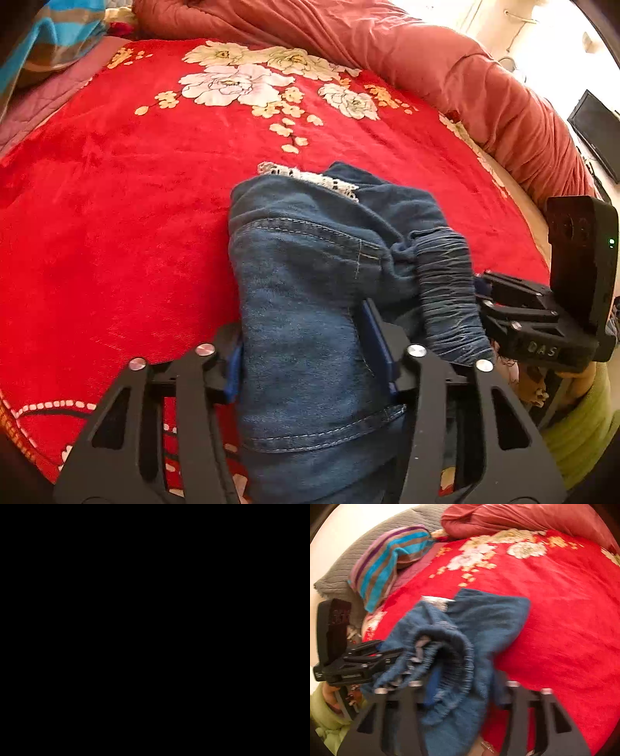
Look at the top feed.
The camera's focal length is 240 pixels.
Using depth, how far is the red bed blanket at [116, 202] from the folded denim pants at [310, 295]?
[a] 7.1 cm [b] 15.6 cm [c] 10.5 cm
b
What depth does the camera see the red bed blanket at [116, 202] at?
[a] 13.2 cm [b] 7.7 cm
a
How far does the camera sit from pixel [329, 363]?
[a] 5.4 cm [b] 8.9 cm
b
